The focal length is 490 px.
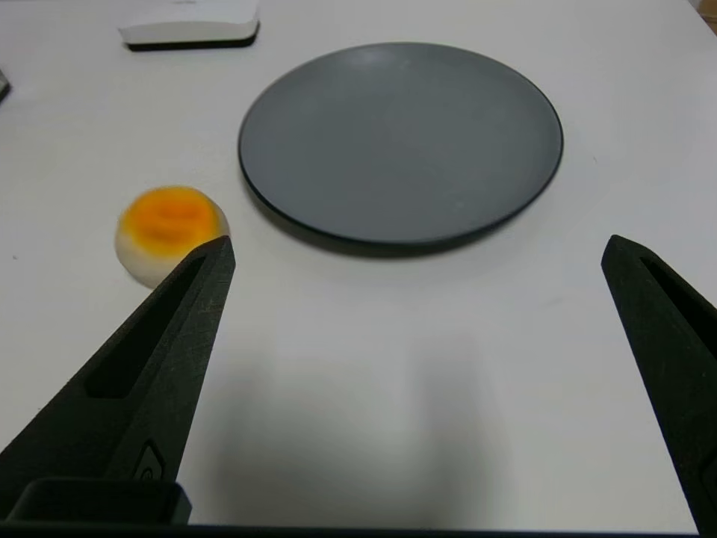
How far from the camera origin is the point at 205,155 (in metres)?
0.381

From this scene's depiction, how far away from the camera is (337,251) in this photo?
1.019 feet

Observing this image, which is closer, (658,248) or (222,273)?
(222,273)

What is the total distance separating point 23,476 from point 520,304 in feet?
0.828

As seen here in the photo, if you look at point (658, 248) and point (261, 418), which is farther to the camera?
point (658, 248)

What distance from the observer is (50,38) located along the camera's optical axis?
1.712 ft

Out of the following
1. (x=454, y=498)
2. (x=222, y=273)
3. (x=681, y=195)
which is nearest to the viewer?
(x=222, y=273)

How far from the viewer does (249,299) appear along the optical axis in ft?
0.946

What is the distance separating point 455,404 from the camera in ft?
0.784

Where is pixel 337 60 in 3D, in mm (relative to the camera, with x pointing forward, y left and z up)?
(414, 17, 177)

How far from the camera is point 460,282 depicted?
0.952 feet

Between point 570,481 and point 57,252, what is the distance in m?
0.327

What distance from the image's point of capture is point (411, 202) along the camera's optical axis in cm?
32.3

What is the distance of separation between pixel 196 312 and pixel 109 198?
0.294 meters

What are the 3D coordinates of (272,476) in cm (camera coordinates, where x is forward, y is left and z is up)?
(22.0, 3.9, -9.4)

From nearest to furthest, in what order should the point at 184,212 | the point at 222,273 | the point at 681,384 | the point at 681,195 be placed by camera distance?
the point at 681,384, the point at 222,273, the point at 184,212, the point at 681,195

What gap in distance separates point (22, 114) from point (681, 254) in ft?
1.725

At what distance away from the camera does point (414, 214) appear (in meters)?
0.316

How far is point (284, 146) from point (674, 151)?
29.4 cm

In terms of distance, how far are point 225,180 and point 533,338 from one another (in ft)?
0.785

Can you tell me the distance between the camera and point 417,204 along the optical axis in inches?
12.64

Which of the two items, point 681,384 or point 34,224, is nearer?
point 681,384

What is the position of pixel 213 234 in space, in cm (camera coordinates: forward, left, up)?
(28.6, 8.4, 2.0)
